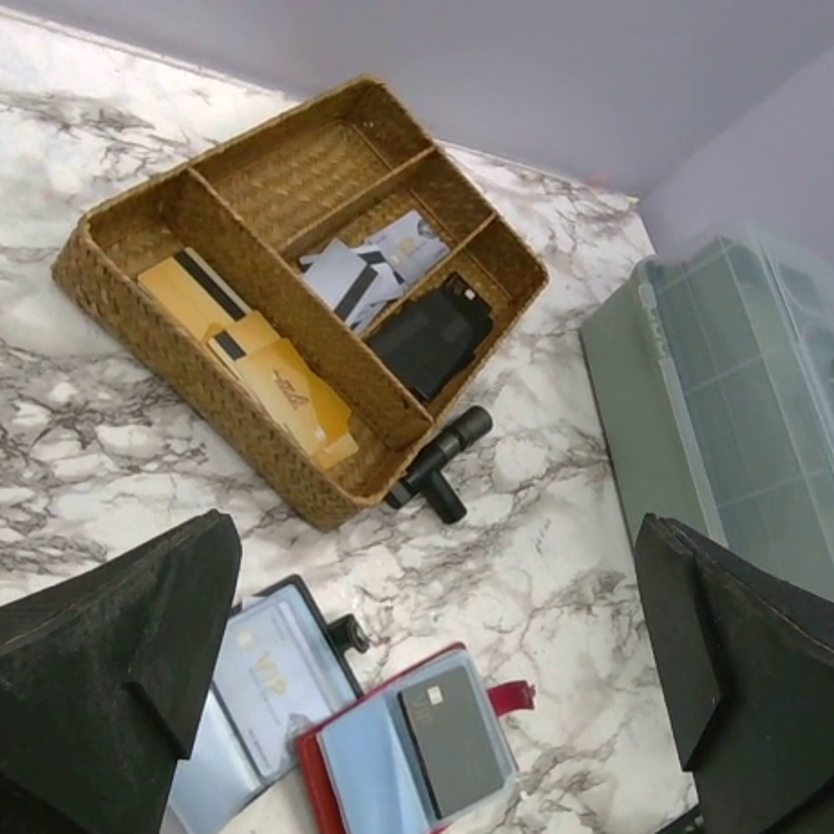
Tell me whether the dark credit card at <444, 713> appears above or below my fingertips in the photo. below
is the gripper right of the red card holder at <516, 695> no
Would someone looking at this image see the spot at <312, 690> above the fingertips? no
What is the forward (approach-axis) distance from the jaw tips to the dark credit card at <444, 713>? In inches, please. 3.5 in
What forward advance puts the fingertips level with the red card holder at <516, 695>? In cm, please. 10.7 cm
